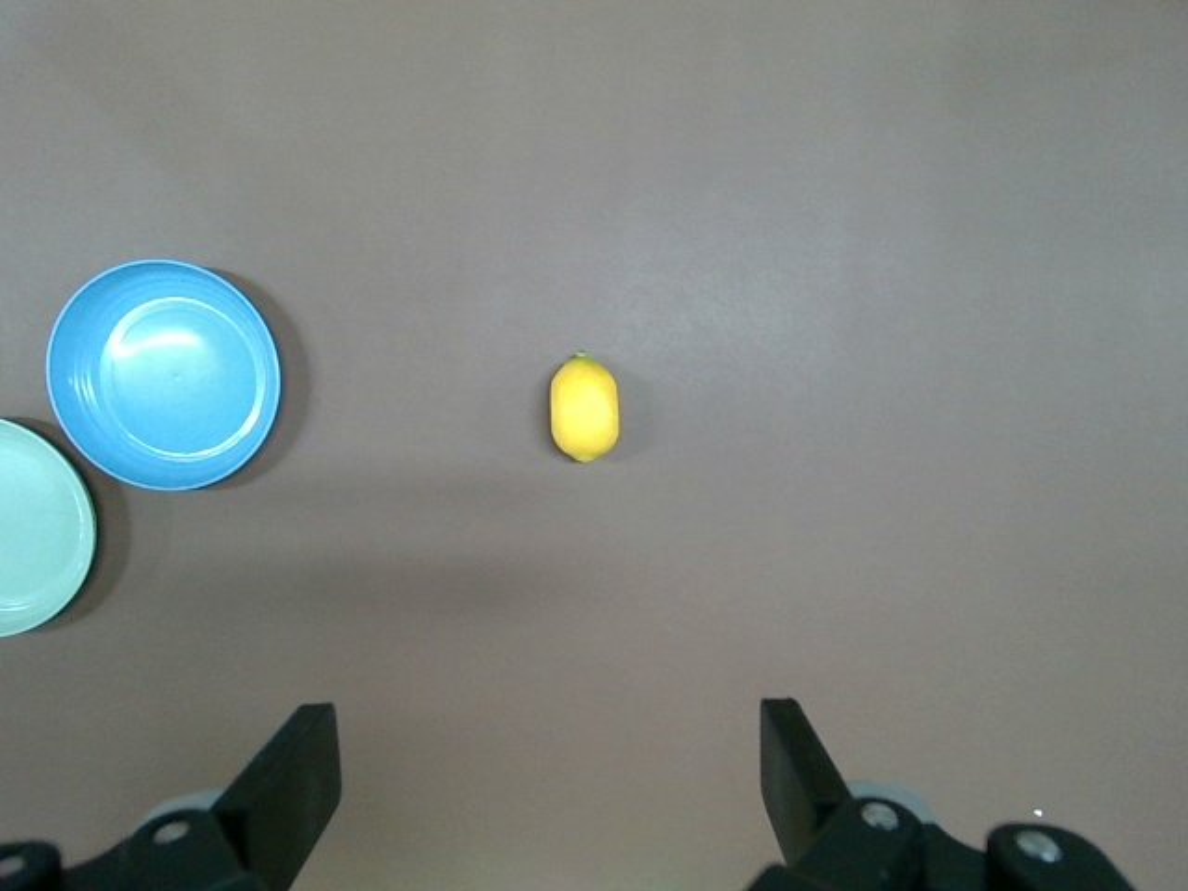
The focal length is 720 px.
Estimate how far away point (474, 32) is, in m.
0.610
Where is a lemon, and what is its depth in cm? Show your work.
Pixel: (583, 407)
Opposite edges: (584, 353), (584, 461)
Apparent size = 461 − 353 = 108 px
Physical size ≈ 9.1 cm
Depth = focal length × physical size ÷ apparent size = 720 × 9.1 ÷ 108 = 60.7 cm
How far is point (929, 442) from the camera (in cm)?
65.2
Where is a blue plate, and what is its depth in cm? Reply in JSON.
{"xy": [164, 374], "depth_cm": 62.5}
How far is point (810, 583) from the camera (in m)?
0.663
